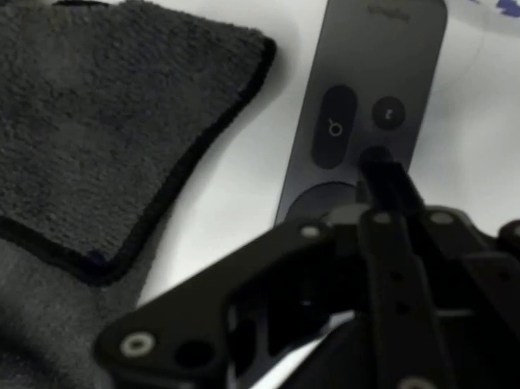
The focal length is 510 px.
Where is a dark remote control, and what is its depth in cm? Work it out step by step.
Pixel: (380, 46)
Edges: (305, 93), (422, 122)
Apparent span = √((422 - 305)² + (122 - 93)²) = 121 px
Actual span ≈ 4.7 cm
Depth = focal length × actual span / apparent span = 510 × 4.7 / 121 = 19.8 cm
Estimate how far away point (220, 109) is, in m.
0.169
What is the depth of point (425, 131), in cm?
20.5
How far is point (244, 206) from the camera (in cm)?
20.5
